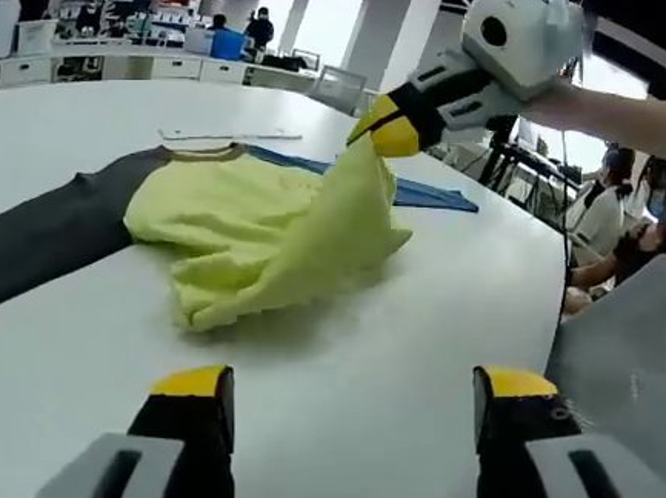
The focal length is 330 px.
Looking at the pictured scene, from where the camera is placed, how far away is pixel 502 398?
0.084 meters

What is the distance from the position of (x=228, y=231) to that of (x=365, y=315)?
0.444 ft

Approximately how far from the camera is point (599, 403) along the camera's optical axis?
17.6 centimetres

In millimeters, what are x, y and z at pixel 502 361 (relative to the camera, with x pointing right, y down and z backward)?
(147, 101, -245)

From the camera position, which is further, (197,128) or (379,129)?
(197,128)

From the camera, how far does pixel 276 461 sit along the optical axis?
0.137 metres

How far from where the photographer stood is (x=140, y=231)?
0.235 meters

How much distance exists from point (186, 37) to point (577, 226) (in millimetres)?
3335

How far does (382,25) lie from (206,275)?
466.2 cm

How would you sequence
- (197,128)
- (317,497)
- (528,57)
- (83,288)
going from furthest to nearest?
(197,128)
(83,288)
(528,57)
(317,497)

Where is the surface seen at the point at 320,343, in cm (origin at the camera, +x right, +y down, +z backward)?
(-0.9, 6.5, -21.7)

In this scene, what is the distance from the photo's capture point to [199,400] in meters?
0.084

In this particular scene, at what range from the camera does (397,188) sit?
1.741 ft

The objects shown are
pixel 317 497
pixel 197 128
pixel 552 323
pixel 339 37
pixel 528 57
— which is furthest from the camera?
pixel 339 37

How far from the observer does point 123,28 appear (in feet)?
11.360

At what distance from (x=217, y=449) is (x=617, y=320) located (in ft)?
1.175

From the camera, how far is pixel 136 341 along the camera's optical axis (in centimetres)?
16.7

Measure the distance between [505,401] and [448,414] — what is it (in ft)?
0.415

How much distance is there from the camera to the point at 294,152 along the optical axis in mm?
547

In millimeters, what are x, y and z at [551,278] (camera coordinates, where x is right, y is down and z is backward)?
(345, 52, -429)

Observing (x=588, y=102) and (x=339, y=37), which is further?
(x=339, y=37)

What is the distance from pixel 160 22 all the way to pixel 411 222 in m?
5.923

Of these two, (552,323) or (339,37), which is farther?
(339,37)
